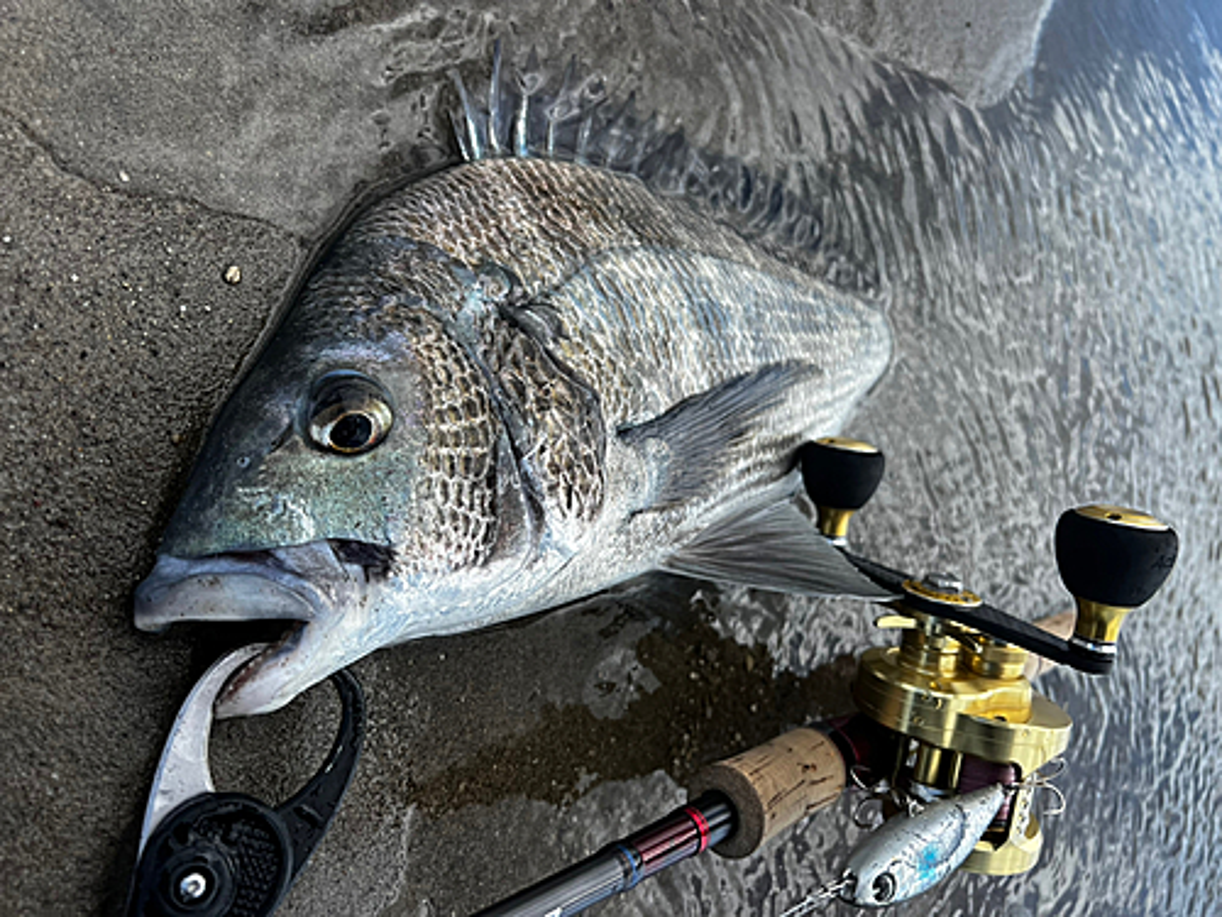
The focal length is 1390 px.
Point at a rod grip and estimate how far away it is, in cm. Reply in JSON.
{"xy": [773, 786], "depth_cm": 39.3}
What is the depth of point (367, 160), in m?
0.37
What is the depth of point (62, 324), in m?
0.33
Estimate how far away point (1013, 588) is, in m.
0.58
